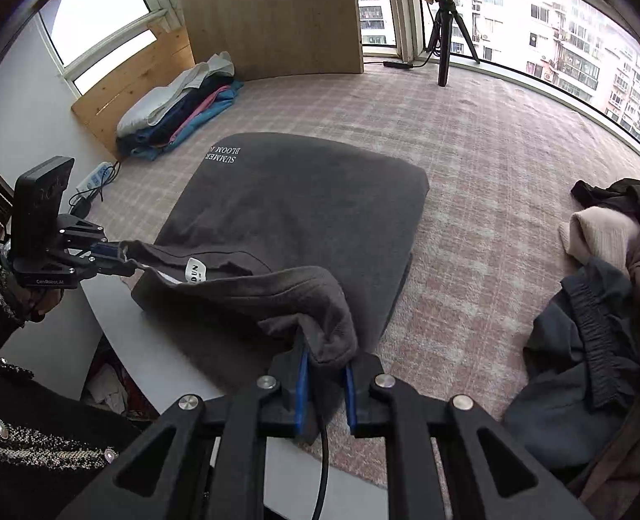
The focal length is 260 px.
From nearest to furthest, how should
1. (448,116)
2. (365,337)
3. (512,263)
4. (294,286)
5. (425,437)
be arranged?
(425,437)
(294,286)
(365,337)
(512,263)
(448,116)

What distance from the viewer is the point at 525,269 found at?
18.1 centimetres

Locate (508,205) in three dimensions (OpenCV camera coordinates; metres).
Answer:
(0.201, -0.059, 0.215)

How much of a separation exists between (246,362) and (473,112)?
45.9 cm

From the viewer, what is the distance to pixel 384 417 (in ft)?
0.217

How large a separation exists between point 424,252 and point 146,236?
0.375 metres

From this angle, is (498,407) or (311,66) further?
(311,66)

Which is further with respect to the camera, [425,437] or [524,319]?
[524,319]

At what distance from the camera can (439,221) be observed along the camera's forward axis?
22.7 centimetres

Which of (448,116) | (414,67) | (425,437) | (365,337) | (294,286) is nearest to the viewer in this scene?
(425,437)

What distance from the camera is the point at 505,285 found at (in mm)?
181

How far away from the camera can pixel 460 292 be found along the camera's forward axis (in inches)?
7.49

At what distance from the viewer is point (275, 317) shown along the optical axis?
0.130 m

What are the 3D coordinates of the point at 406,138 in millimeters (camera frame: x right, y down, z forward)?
(114, -161, 297)

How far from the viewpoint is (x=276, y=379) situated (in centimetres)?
7.8

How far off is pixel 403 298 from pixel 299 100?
418 mm

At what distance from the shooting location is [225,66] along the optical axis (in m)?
0.497

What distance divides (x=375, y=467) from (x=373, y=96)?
1.652ft

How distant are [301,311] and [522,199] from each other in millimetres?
270

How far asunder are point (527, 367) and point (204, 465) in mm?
224

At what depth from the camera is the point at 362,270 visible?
0.543ft

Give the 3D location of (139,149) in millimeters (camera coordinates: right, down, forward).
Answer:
(-448, -275, 470)
